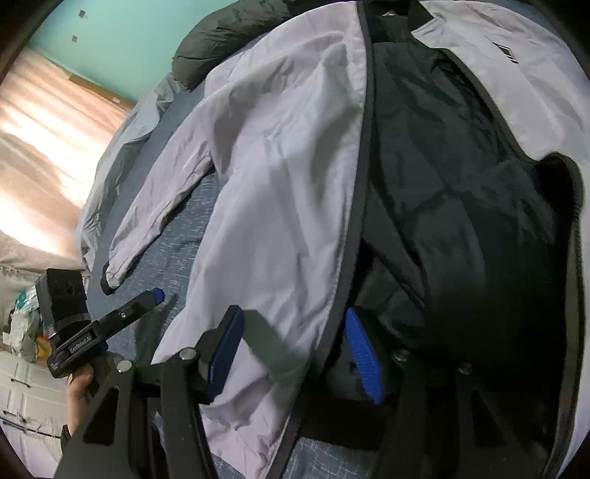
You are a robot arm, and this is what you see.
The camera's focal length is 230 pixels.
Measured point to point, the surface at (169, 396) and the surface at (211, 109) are 10 in apart.
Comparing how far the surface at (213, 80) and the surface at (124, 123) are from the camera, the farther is the surface at (124, 123).
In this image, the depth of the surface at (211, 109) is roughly 8 in.
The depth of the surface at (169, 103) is 33 in.
